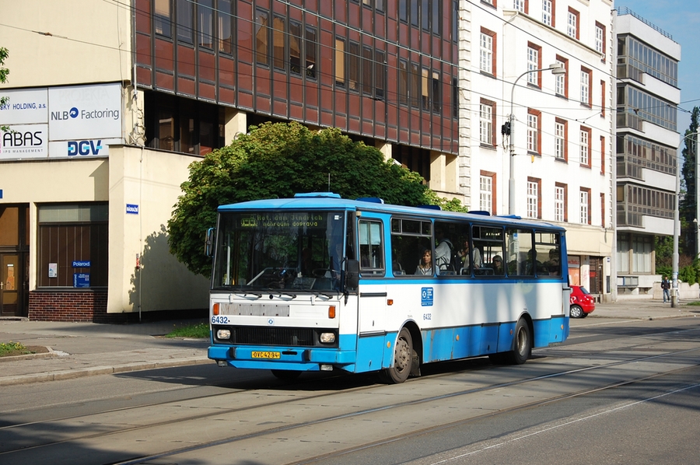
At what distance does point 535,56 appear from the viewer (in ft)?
173

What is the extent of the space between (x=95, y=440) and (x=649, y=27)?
64.8 m

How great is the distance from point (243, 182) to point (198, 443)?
54.5 feet

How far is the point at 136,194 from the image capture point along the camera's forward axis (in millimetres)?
29297

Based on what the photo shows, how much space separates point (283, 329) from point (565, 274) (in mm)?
9366

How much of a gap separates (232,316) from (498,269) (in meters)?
6.19

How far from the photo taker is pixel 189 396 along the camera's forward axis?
494 inches

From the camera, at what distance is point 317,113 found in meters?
35.9

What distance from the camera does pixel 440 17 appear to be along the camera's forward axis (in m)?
44.1

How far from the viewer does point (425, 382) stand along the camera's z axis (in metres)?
14.4

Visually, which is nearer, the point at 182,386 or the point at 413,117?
the point at 182,386

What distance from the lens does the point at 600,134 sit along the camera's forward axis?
59.7 metres

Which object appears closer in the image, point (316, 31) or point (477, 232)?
point (477, 232)

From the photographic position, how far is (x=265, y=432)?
31.0 ft

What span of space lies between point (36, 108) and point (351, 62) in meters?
13.3

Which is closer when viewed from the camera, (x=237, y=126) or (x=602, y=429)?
(x=602, y=429)

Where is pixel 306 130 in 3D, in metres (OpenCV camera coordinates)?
(-1.27, -2.96, 26.06)

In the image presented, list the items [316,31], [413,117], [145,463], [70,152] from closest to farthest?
[145,463]
[70,152]
[316,31]
[413,117]

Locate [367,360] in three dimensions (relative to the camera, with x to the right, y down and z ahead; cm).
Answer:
(25, 184, 1290)

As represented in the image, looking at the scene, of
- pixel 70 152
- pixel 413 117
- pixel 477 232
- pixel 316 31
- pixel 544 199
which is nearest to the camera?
pixel 477 232

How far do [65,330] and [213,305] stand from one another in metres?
14.7

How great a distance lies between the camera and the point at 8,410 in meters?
11.5

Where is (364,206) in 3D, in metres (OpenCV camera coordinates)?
(0.21, -0.38, 13.07)
